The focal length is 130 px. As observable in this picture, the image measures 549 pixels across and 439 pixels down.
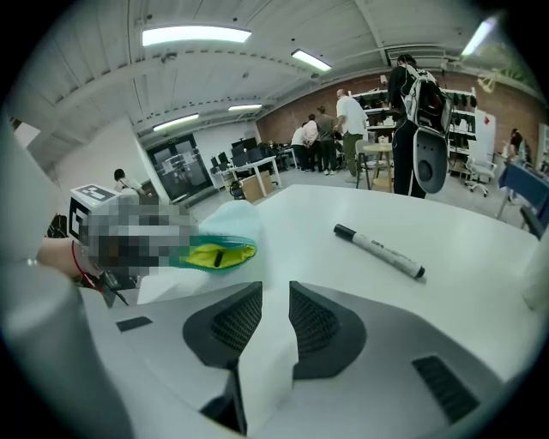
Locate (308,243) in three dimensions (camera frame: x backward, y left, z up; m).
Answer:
(-0.218, -0.058, -0.041)

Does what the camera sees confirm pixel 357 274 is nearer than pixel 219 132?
Yes

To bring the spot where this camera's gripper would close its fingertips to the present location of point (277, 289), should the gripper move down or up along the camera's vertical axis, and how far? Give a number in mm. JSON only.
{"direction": "down", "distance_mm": 40}

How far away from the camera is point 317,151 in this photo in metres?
3.242

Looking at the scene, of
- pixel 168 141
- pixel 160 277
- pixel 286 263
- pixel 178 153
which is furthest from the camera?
pixel 178 153

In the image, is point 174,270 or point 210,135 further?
point 210,135

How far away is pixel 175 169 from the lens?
13.498 feet

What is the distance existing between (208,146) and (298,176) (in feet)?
12.961

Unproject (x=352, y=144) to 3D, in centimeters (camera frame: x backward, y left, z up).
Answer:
(-191.8, -137.2, 132.8)

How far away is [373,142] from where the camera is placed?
245.6 centimetres

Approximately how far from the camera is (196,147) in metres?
4.322

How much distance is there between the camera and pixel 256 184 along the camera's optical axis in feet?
8.950

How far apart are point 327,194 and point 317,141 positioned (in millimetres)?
3532

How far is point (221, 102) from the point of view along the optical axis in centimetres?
300.7

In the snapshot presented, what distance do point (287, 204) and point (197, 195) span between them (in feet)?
18.271

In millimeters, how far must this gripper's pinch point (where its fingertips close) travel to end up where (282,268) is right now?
85

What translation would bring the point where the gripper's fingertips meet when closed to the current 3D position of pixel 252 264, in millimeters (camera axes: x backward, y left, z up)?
(-105, 30, -24)

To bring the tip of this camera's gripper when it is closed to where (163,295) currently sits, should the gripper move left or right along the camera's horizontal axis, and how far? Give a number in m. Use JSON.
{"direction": "left", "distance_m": 0.211}

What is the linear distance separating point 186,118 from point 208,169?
2.504m

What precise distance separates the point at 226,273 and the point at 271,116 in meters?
6.320

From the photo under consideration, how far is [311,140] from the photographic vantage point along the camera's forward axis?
2.873m

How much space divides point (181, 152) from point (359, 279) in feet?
19.884

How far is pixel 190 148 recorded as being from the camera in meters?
4.243

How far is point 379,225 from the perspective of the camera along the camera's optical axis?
0.196 m

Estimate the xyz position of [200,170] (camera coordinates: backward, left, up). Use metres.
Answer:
(-4.718, 3.046, 2.013)

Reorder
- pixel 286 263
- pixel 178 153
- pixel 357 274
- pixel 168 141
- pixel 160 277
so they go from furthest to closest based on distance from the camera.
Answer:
pixel 178 153, pixel 168 141, pixel 160 277, pixel 286 263, pixel 357 274

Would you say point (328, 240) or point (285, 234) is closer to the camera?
point (328, 240)
